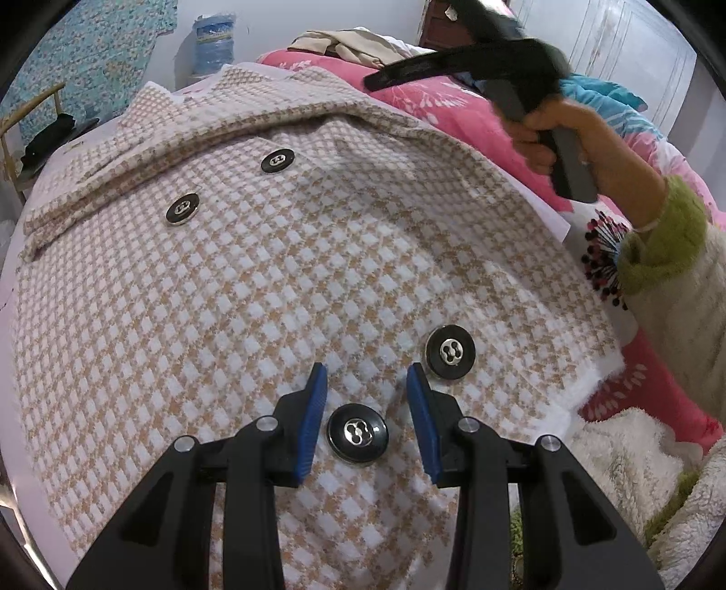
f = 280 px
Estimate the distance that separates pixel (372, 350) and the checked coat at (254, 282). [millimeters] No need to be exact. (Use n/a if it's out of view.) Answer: 71 millimetres
